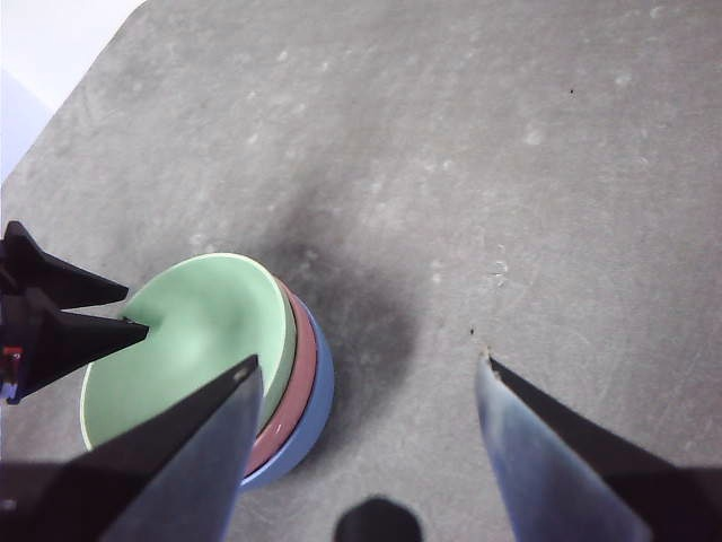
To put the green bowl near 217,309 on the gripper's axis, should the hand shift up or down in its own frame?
Down
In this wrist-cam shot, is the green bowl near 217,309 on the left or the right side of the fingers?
Left
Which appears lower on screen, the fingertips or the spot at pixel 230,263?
The fingertips
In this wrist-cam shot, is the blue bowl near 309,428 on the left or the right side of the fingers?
Left
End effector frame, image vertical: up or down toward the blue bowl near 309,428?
Down
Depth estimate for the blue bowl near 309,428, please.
0.325 m
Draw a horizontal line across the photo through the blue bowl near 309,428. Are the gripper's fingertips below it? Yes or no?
No
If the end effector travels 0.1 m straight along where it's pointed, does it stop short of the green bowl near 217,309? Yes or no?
Yes
